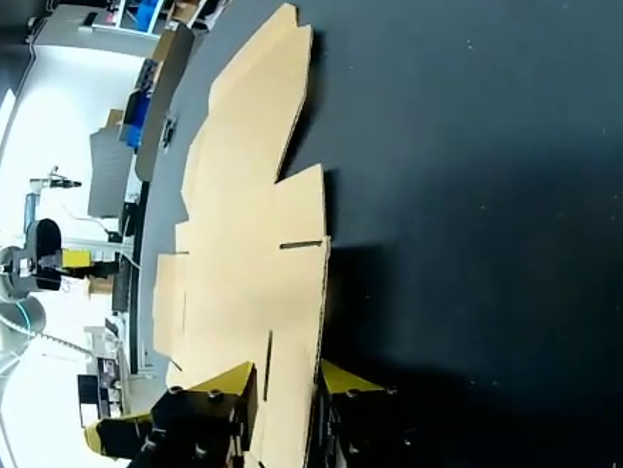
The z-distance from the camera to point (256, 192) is 19.6 centimetres.
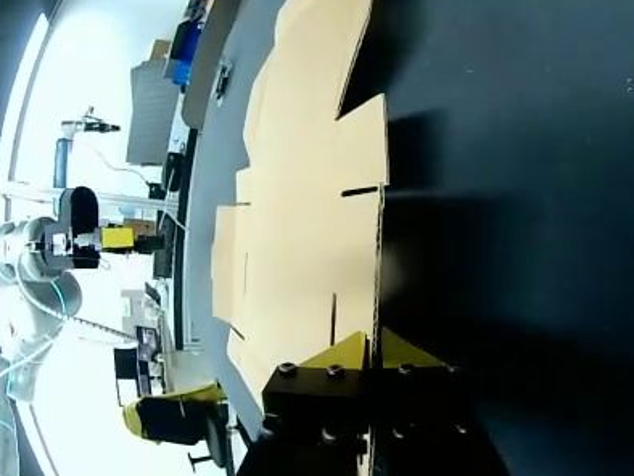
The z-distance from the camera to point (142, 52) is 273.1 centimetres.
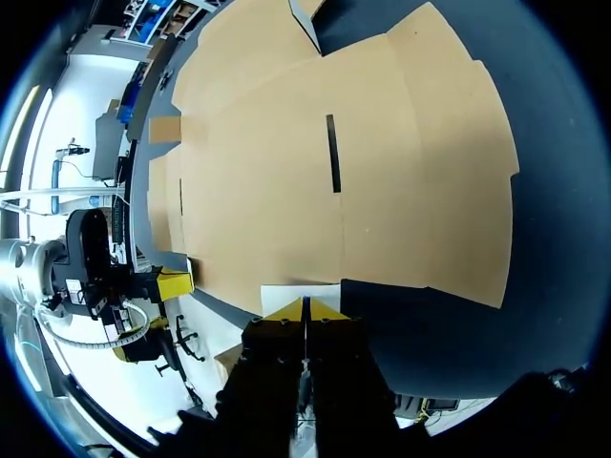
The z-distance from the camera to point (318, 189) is 10.9 centimetres.
